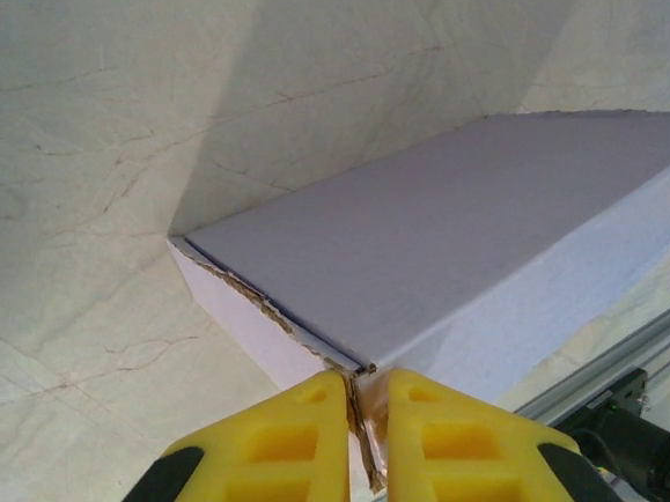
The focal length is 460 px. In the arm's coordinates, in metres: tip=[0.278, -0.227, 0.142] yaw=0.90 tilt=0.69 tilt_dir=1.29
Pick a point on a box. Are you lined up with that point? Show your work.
Box: pixel (454, 258)
Going straight down, the gripper lands at: (281, 334)
Offset right in the image ≈ 0.039 m
Offset up in the image ≈ 0.020 m
Image right, in the arm's axes = (cos(yaw), sin(yaw)) = (cos(0.90), sin(0.90)) = (0.622, 0.783)
Image up, in the arm's axes = (-sin(yaw), cos(yaw)) = (-0.783, 0.622)
Move = offset right × image right + offset up × image up = 0.039 × (0.622, 0.783) + 0.020 × (-0.783, 0.622) = (0.009, 0.043) m
Goal = tip + move = (0.278, -0.227) + (0.009, 0.043) = (0.287, -0.184) m
Distance to move = √(0.009² + 0.043²) = 0.044 m
Lined up (within 0.02 m)? 0.044 ≥ 0.02, so no
